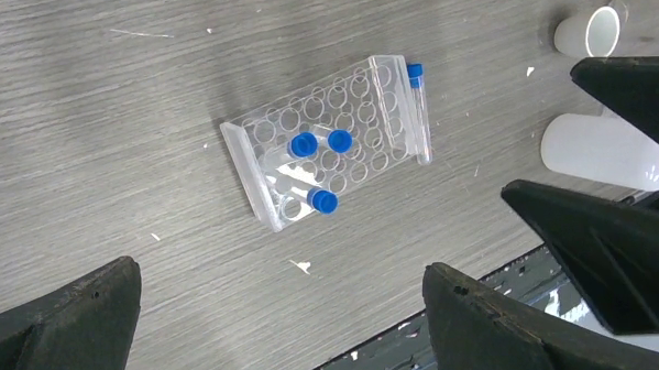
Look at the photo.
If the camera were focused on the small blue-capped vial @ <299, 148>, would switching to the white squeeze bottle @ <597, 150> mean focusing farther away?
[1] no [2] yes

2

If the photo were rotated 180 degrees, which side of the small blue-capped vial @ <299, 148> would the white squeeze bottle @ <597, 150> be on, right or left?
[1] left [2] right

1

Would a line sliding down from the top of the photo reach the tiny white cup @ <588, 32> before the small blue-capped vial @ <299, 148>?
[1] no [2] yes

2

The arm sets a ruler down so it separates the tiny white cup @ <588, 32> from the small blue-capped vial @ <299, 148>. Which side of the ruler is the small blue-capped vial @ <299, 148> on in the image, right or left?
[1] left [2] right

1

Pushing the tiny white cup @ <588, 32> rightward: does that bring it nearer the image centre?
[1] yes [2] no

2

